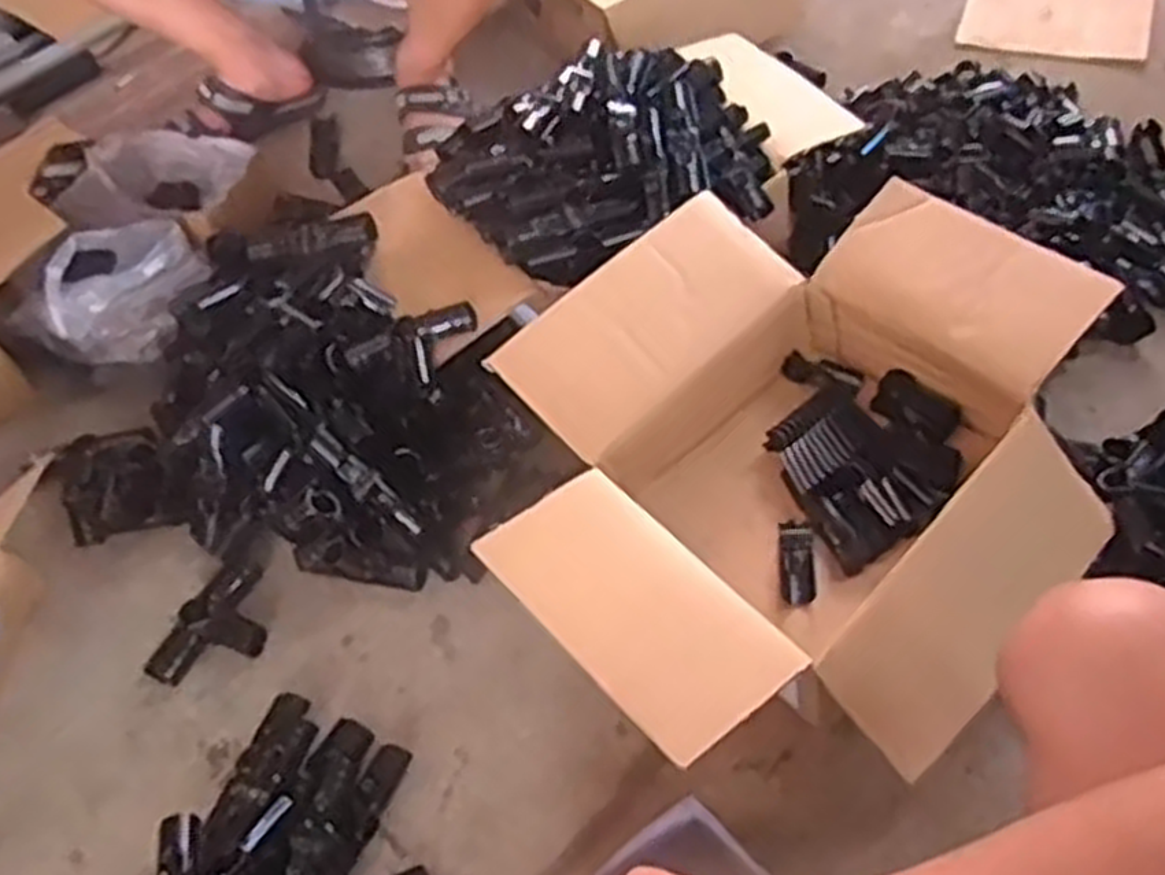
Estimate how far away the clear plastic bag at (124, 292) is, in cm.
120.1
